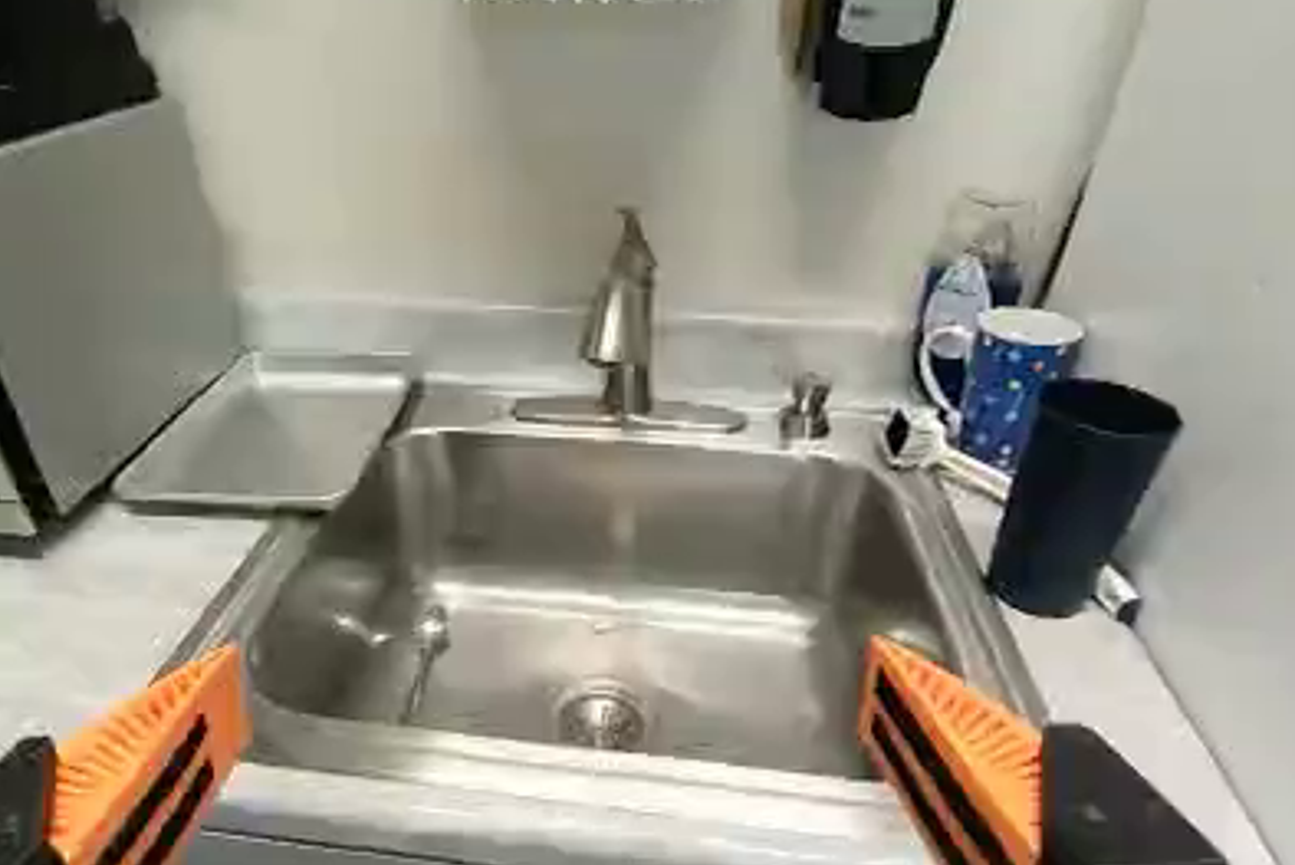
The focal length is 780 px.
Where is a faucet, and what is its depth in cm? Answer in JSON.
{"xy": [626, 327], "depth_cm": 62.6}
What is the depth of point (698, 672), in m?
0.845
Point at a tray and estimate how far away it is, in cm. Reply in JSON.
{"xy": [267, 435], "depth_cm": 84.4}
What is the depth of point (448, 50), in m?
0.796
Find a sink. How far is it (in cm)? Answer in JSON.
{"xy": [678, 550], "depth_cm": 89.2}
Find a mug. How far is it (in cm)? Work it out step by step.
Location: (1013, 379)
Edge pixels: (956, 433), (1018, 310)
Size in pixels = √((1018 − 956)² + (433 − 310)²) = 138 px
Physical size ≈ 12.7 cm
Distance = focal length × physical size ÷ size in pixels = 780 × 12.7 ÷ 138 = 71.8 cm
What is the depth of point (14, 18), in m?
0.609
